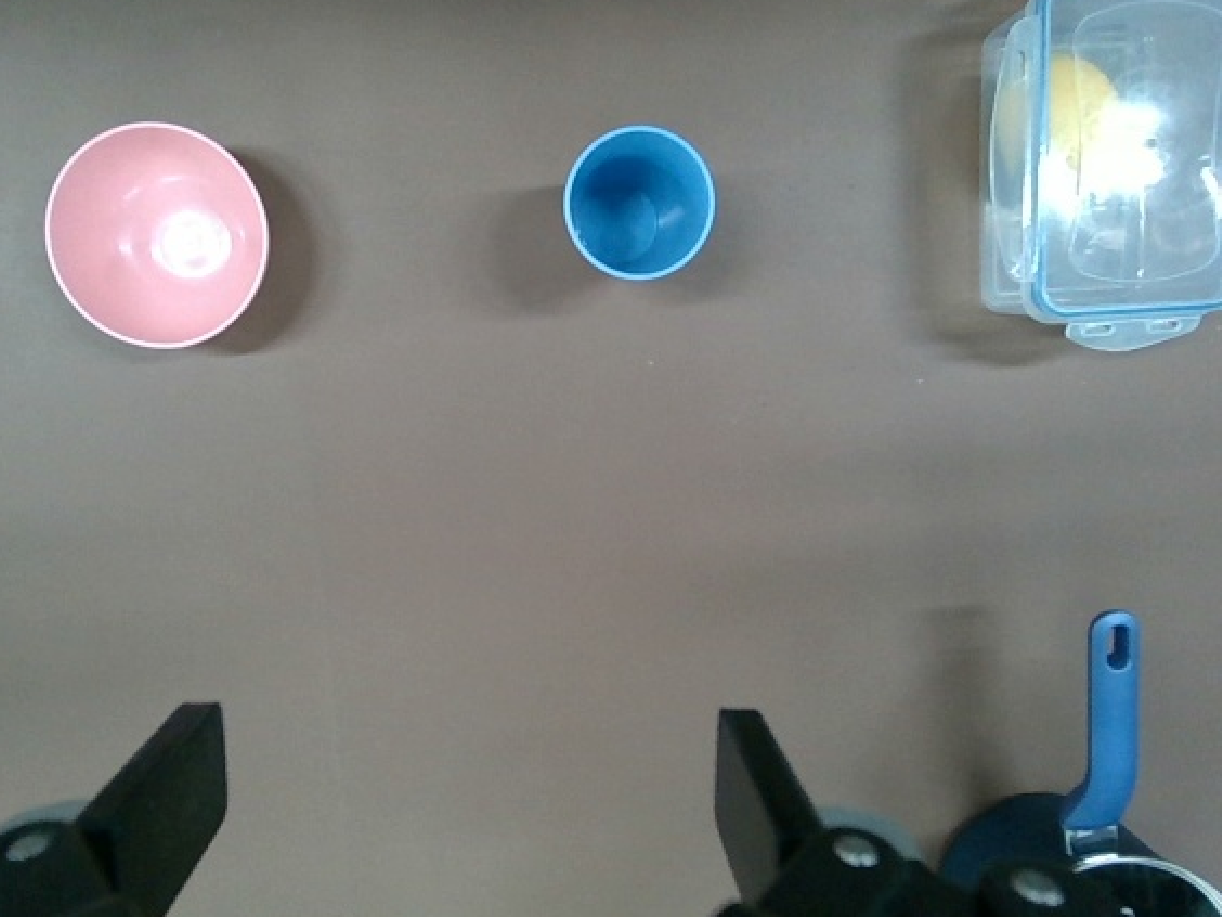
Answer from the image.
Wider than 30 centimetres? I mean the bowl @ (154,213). no
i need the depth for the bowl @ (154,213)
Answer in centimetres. ~54.7 centimetres
